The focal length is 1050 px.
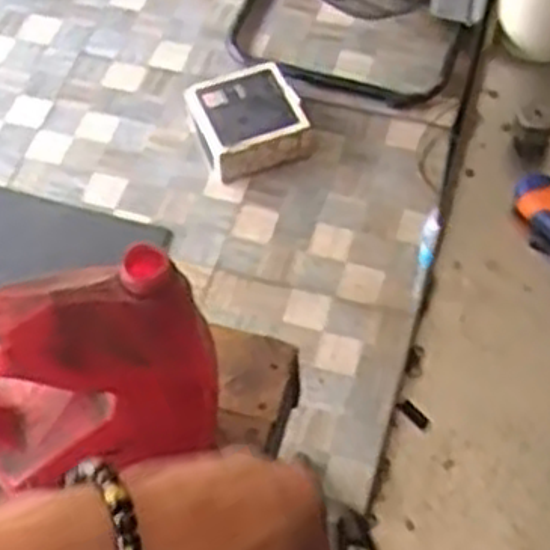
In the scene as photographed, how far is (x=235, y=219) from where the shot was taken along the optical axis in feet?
5.965

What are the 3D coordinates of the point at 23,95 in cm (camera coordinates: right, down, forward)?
(-48.3, -34.4, 200.7)

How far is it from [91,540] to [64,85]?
177.3 centimetres

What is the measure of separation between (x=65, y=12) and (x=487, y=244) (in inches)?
67.01

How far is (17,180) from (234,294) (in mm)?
473

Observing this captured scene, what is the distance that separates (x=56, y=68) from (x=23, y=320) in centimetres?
132.1

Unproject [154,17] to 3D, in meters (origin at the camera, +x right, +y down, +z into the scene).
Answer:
(-0.237, -0.505, 2.059)

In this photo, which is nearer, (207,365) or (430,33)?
(207,365)

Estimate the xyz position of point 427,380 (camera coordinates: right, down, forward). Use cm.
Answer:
(8.6, 6.0, 59.7)

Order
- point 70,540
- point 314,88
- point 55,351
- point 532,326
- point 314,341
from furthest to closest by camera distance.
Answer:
point 314,88 → point 314,341 → point 55,351 → point 532,326 → point 70,540

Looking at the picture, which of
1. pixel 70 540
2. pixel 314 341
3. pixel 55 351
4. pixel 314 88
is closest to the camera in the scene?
pixel 70 540

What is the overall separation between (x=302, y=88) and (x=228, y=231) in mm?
339

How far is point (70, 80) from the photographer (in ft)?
6.673

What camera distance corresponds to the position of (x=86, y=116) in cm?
198.4

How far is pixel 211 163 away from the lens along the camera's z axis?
185.5cm

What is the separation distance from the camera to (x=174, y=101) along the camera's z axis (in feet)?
6.471

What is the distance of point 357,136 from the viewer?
1913mm

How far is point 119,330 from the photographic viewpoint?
0.840 metres

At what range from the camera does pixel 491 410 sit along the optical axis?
1.926ft

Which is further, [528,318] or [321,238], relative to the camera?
[321,238]

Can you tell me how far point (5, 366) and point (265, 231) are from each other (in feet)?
3.340

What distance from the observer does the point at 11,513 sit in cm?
35.6
